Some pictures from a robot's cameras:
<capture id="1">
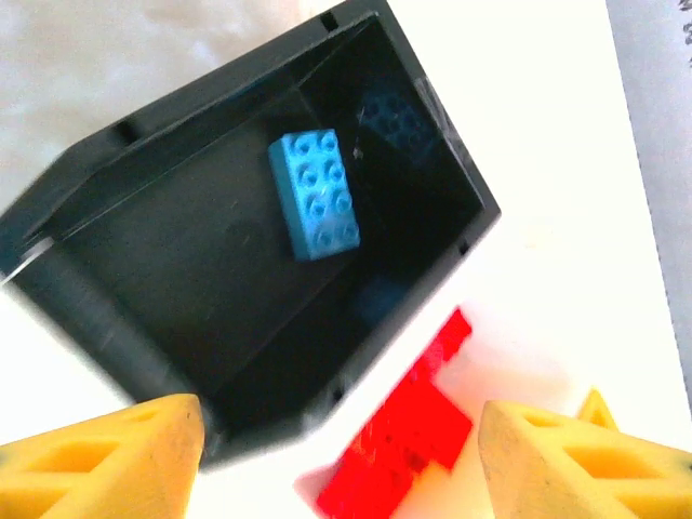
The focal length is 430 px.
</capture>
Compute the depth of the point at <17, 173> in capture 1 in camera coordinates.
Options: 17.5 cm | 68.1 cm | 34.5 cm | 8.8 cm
17.5 cm
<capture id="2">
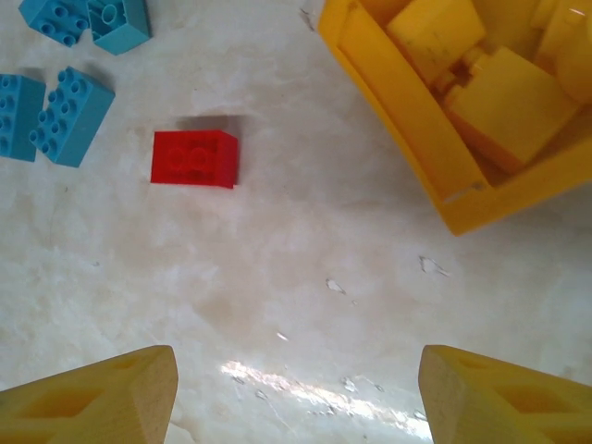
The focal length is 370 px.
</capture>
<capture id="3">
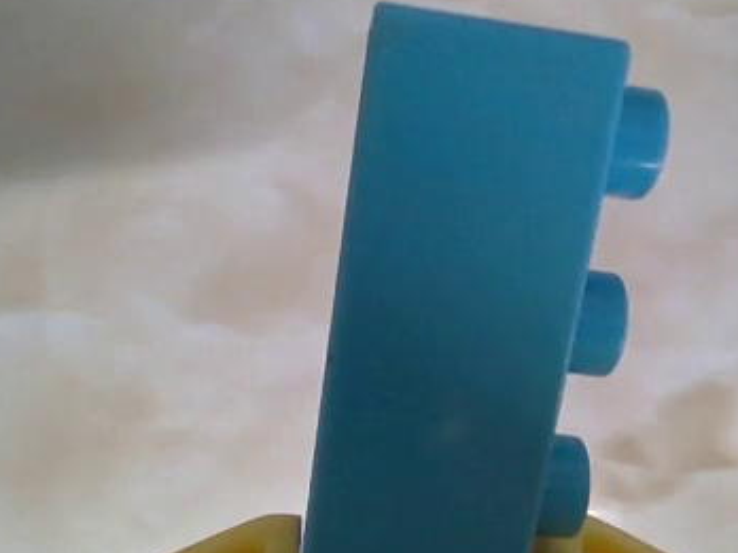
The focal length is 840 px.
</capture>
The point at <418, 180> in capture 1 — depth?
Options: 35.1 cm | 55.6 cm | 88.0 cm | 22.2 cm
22.2 cm
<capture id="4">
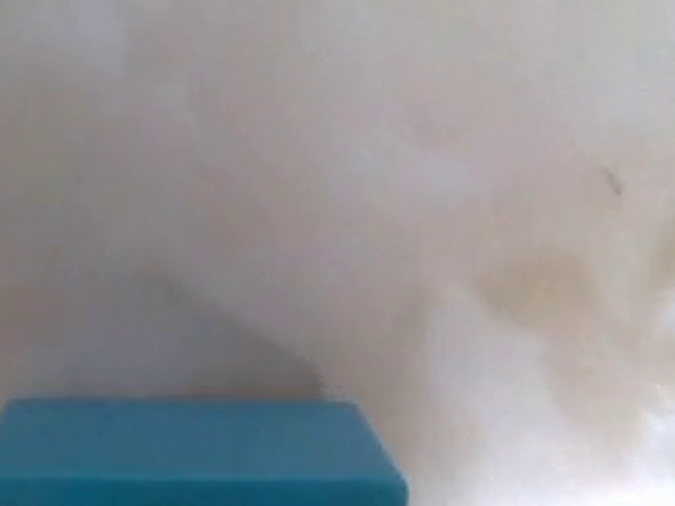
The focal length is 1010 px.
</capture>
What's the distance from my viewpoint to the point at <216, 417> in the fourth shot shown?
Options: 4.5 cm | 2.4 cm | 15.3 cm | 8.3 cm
8.3 cm
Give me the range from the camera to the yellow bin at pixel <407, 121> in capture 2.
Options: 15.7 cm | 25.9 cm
15.7 cm
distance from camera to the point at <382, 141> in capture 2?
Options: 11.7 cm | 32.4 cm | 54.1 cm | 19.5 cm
19.5 cm
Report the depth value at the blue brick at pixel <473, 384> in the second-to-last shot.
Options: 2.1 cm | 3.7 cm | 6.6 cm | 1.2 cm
6.6 cm
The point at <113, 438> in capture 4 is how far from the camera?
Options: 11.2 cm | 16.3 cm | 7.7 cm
7.7 cm
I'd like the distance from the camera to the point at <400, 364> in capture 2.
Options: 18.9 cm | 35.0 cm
18.9 cm
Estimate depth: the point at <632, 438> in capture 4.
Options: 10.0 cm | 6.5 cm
10.0 cm
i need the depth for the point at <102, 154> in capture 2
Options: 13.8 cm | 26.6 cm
26.6 cm
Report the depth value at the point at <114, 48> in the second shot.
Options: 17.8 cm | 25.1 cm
25.1 cm
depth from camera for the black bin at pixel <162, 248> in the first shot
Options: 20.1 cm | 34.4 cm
20.1 cm
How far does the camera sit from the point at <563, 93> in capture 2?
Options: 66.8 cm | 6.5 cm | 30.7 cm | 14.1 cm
14.1 cm
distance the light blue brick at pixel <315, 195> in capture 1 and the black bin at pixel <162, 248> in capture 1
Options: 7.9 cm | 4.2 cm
7.9 cm
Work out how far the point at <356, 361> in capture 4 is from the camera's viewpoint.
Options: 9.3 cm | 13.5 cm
9.3 cm
